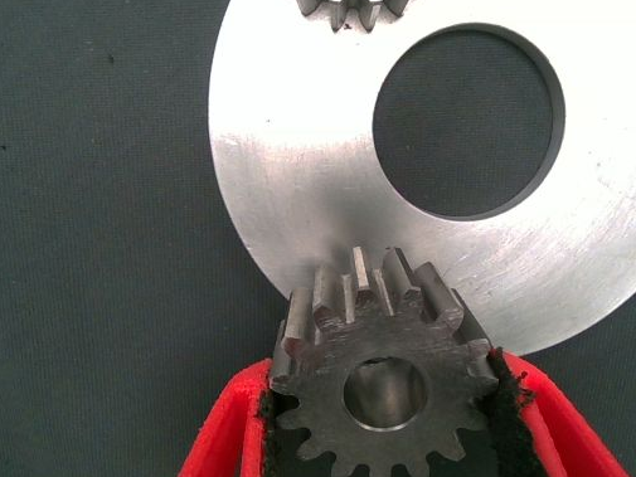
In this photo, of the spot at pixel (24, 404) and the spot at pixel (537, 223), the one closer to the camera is the spot at pixel (537, 223).
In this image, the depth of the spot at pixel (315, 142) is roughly 0.13 m.
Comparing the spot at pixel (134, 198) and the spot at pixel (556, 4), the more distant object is the spot at pixel (134, 198).
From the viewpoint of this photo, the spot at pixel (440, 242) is 0.13 m away.
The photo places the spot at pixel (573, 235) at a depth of 0.13 m.
